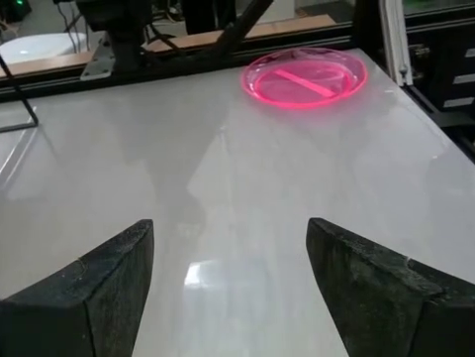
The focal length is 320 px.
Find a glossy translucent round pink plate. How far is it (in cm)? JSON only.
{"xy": [300, 78], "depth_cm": 42.4}
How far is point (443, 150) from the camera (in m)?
0.30
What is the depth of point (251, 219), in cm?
27.2
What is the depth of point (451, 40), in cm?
46.1
